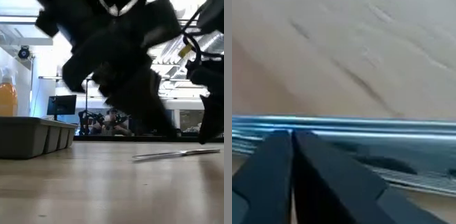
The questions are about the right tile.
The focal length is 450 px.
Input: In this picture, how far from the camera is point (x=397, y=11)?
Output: 13.7cm
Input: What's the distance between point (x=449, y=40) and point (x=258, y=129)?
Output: 6.1cm
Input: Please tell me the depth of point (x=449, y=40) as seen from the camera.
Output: 13.7cm
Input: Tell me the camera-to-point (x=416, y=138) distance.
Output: 13.0cm
